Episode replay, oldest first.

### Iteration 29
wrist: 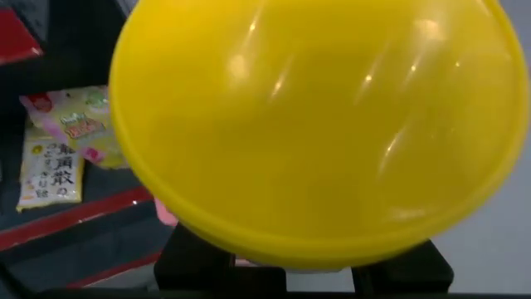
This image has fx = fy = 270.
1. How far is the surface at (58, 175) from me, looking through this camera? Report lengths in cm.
The surface at (58, 175) is at a depth of 60.7cm.
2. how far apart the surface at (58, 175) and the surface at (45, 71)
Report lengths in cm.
A string stretched from the surface at (58, 175) to the surface at (45, 71) would measure 24.1cm.
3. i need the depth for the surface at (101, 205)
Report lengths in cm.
The camera is separated from the surface at (101, 205) by 61.9cm.
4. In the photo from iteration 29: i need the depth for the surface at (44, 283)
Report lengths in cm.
The depth at the surface at (44, 283) is 90.6cm.

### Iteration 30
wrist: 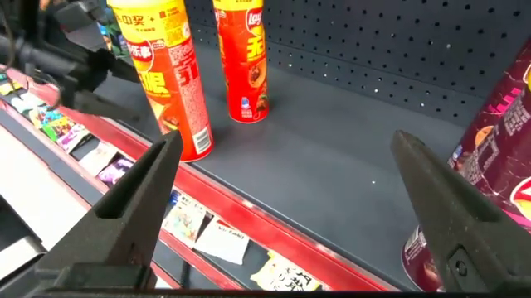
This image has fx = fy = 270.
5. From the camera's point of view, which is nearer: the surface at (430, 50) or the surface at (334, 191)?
Of the surface at (430, 50) and the surface at (334, 191), nearest the camera position is the surface at (334, 191).

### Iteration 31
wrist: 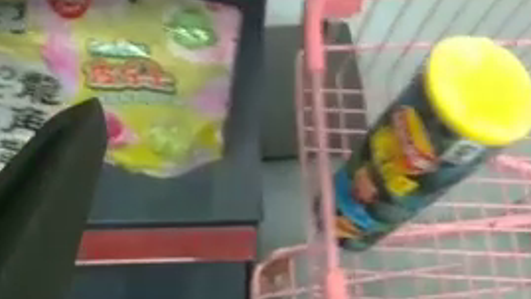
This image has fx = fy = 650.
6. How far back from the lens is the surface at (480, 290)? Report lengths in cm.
The range from the camera to the surface at (480, 290) is 110.8cm.
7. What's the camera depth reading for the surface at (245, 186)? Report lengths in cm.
The image puts the surface at (245, 186) at a depth of 65.5cm.
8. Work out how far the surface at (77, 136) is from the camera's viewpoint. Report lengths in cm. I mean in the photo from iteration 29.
The depth of the surface at (77, 136) is 54.5cm.
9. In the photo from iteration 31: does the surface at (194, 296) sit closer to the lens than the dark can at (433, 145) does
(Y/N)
N
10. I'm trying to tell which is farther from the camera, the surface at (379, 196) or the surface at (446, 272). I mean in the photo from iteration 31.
Between the surface at (379, 196) and the surface at (446, 272), the one lying at greater depth is the surface at (446, 272).
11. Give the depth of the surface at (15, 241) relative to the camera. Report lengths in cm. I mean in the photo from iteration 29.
The surface at (15, 241) lies at roughly 60.6cm from the camera.
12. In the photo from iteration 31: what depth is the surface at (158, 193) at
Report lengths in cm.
Seen from the camera, the surface at (158, 193) lies at a depth of 64.9cm.
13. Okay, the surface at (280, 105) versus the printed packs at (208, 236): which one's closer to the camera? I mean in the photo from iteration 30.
Of the surface at (280, 105) and the printed packs at (208, 236), the camera is closer to the surface at (280, 105).
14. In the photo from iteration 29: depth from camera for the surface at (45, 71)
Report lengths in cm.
The z-distance from the camera to the surface at (45, 71) is 62.3cm.
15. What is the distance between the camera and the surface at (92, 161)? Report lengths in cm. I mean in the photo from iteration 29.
The camera sees the surface at (92, 161) at a depth of 59.9cm.
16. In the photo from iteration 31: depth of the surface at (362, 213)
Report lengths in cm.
The depth of the surface at (362, 213) is 47.1cm.
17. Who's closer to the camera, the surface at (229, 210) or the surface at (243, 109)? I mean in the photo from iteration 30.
In the depth comparison of the surface at (229, 210) and the surface at (243, 109), the closer one is the surface at (229, 210).
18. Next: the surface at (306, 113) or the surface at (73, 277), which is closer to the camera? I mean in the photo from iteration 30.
Between the surface at (306, 113) and the surface at (73, 277), the lens is nearest to the surface at (73, 277).
